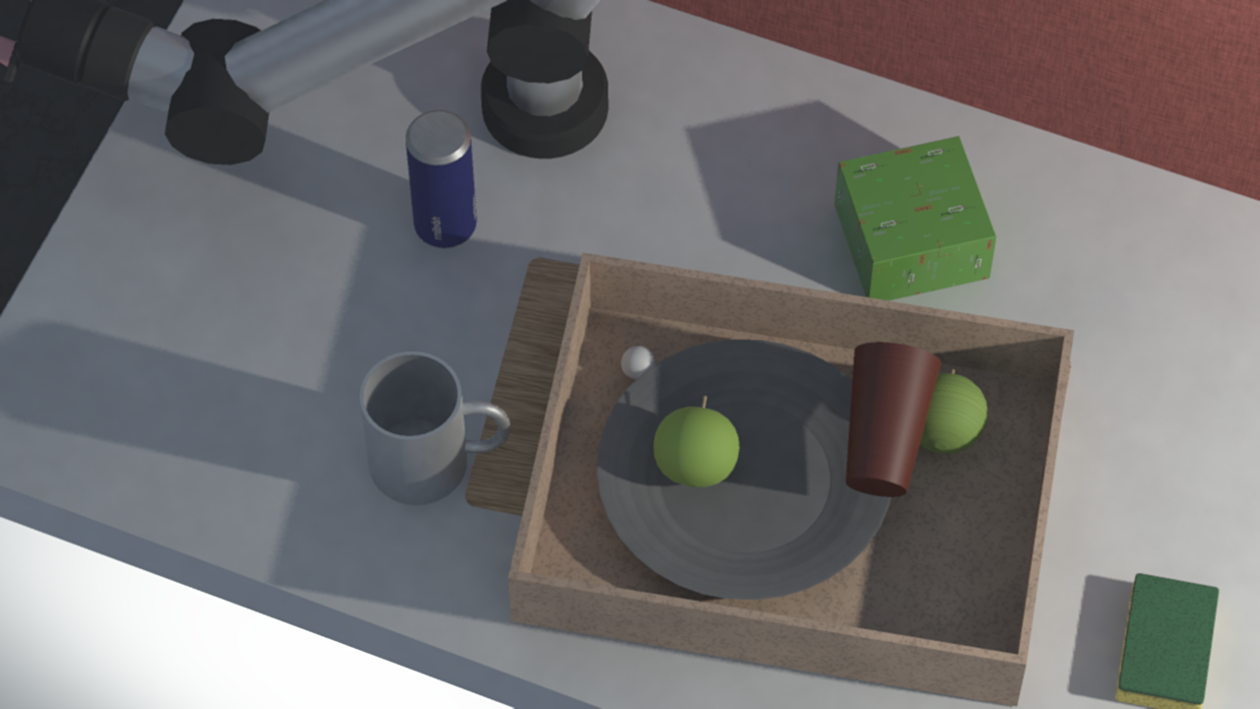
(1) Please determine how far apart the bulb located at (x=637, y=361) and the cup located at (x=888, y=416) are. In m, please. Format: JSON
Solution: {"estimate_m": 0.23}
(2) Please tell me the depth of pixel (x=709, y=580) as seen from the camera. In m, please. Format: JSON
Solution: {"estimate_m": 2.77}
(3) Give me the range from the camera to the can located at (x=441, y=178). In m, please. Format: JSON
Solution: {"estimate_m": 2.86}
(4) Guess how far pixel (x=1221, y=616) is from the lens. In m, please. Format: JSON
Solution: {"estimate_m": 2.78}
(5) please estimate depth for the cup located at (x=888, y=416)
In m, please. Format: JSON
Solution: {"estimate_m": 2.75}
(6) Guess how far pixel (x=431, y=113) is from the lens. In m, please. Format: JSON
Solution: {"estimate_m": 2.86}
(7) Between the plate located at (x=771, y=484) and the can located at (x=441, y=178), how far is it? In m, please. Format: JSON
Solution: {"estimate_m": 0.36}
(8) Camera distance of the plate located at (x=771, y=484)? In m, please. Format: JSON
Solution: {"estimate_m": 2.83}
